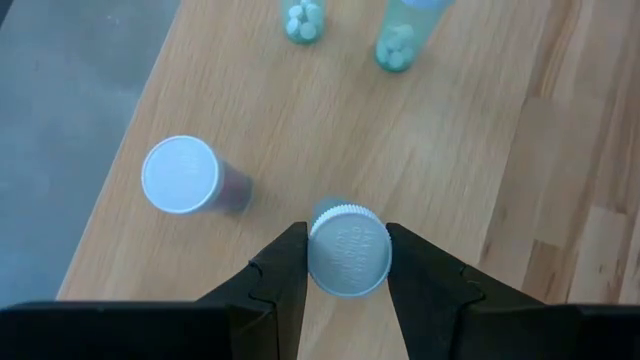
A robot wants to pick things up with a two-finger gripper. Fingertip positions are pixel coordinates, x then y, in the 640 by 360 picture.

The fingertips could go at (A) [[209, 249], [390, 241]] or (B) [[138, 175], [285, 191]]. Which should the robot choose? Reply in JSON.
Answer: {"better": "B", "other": "slips"}

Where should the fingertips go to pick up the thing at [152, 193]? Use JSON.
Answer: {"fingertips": [[193, 240], [229, 131]]}

